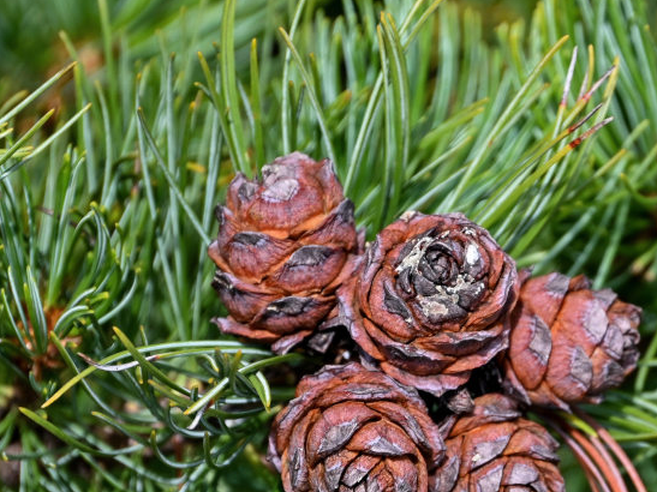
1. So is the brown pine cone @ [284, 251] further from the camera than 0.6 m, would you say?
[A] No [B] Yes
A
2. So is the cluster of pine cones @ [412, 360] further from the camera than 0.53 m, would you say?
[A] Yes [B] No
B
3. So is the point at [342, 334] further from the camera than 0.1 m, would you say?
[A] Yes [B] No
A
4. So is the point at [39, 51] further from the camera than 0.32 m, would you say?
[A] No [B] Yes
B
